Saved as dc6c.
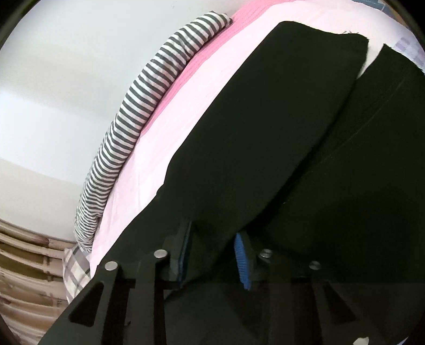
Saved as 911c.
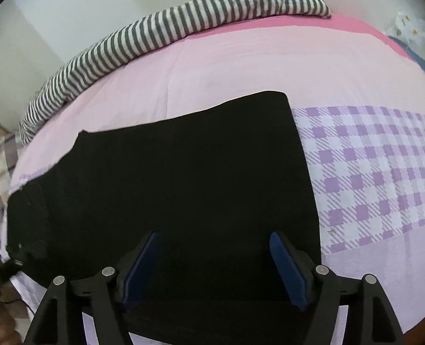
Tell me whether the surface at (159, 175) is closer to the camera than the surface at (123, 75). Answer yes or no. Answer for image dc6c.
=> yes
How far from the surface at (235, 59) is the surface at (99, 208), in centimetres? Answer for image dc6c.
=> 54.8 cm
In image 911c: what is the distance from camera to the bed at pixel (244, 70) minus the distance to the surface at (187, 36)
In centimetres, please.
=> -10.7 cm
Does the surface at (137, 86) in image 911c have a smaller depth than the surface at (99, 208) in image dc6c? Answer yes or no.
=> yes
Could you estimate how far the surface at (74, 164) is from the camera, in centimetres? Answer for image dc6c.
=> 49.1 cm
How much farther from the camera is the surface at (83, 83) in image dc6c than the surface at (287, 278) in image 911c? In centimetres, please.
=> 24.8 cm
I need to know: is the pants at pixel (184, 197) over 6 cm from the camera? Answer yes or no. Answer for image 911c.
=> yes
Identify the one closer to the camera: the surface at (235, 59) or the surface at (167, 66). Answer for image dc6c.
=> the surface at (235, 59)
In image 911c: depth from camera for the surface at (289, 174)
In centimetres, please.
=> 13.0 cm
